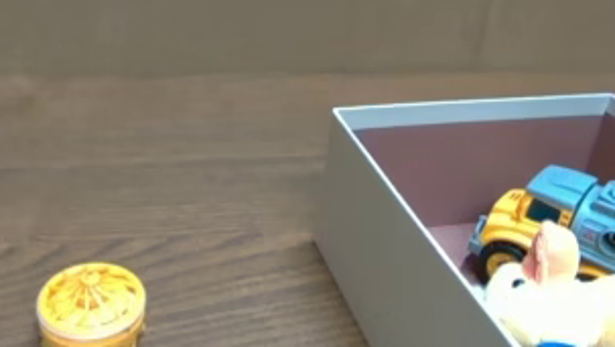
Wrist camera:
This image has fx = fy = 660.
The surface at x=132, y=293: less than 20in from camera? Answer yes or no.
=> Yes.
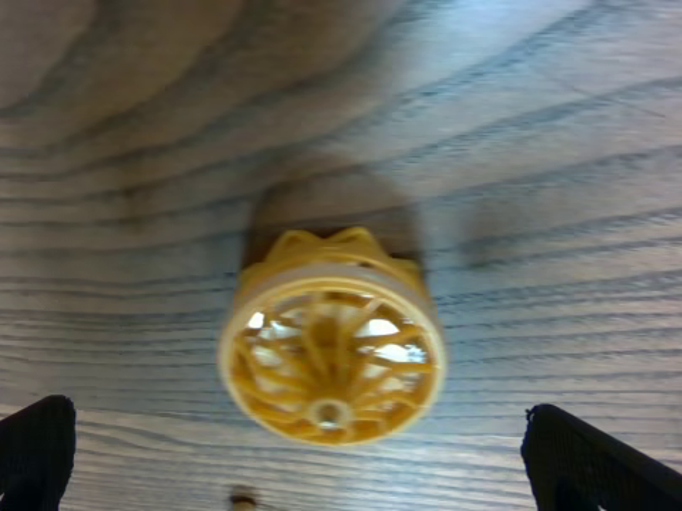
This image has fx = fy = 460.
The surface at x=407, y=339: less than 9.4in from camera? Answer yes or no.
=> Yes.
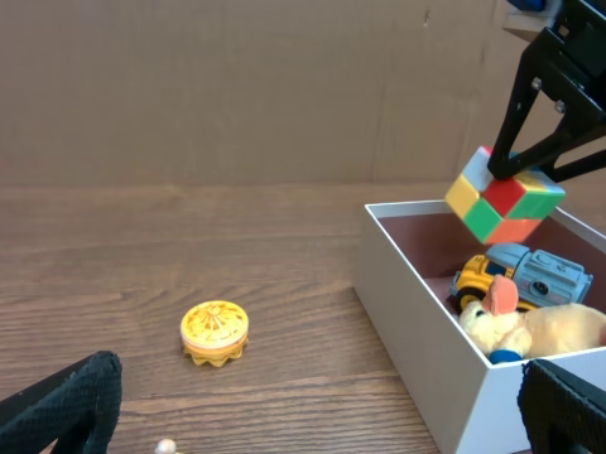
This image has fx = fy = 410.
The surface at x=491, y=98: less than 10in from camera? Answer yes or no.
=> No.
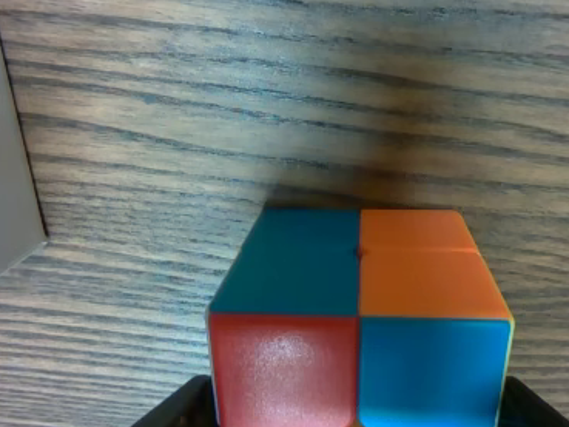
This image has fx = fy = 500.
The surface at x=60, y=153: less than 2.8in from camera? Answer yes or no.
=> No.
